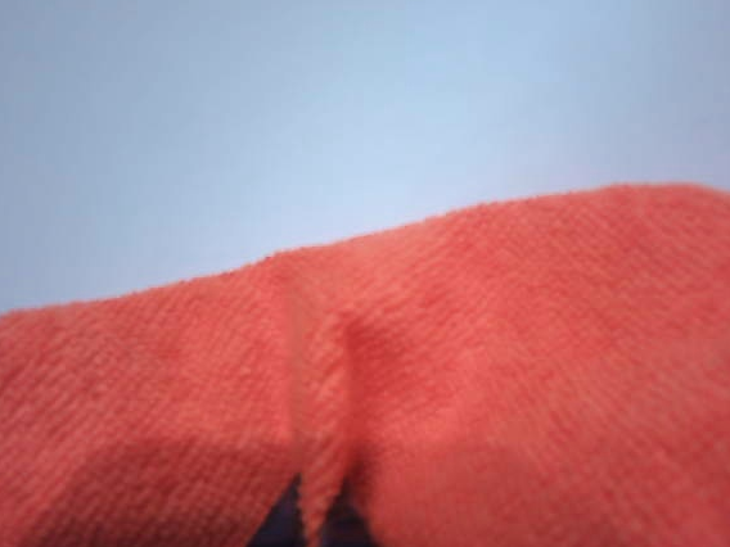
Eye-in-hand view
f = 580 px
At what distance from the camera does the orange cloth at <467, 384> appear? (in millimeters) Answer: 110 mm.
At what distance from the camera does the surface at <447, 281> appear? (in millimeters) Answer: 115 mm.
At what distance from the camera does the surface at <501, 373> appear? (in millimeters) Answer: 111 mm.
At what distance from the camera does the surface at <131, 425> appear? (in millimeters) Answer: 107 mm.
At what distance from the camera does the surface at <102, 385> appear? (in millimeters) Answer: 108 mm.
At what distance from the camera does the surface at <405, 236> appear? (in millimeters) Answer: 120 mm.
